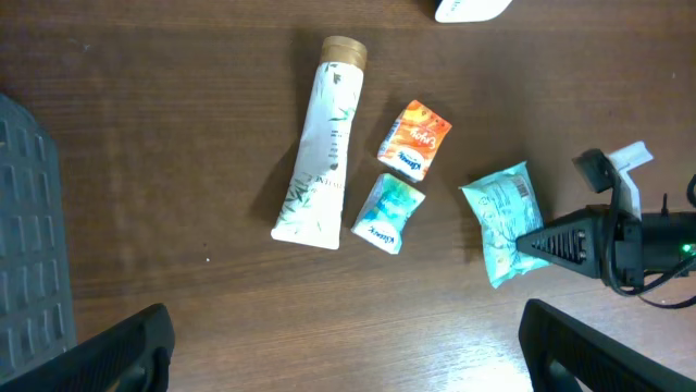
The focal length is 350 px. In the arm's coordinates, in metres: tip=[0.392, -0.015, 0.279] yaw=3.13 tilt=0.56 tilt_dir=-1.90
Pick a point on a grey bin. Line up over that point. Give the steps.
Grey bin: pixel (37, 321)
Going straight down, the gripper lands at: (294, 248)
Gap right in the picture ≈ -0.194 m
Gap up in the picture ≈ -0.050 m
Picture right, in the arm's axes = (cos(yaw), sin(yaw)) = (cos(3.13), sin(3.13)) = (-1.000, 0.012)
Picture up, in the arm's axes = (-sin(yaw), cos(yaw)) = (-0.012, -1.000)
Move = gap right * picture right + gap up * picture up = -0.194 * (-1.000, 0.012) + (-0.050) * (-0.012, -1.000) = (0.195, 0.048) m
New position = tip + move = (0.392, -0.015) + (0.195, 0.048) = (0.587, 0.033) m
Distance to move = sqrt(0.195^2 + 0.048^2) = 0.201 m
Lined up already (within 0.02 m)? 0.201 >= 0.02, so no
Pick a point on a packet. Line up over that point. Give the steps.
Packet: pixel (501, 197)
Going straight down, the gripper lands at: (294, 248)
Gap right in the picture ≈ 0.224 m
Gap up in the picture ≈ 0.058 m
Picture right, in the arm's axes = (cos(yaw), sin(yaw)) = (cos(3.13), sin(3.13)) = (-1.000, 0.012)
Picture up, in the arm's axes = (-sin(yaw), cos(yaw)) = (-0.012, -1.000)
Move = gap right * picture right + gap up * picture up = 0.224 * (-1.000, 0.012) + 0.058 * (-0.012, -1.000) = (-0.225, -0.055) m
New position = tip + move = (0.392, -0.015) + (-0.225, -0.055) = (0.167, -0.070) m
Distance to move = sqrt((-0.225)^2 + (-0.055)^2) = 0.232 m
Lined up already (within 0.02 m)? 0.232 >= 0.02, so no
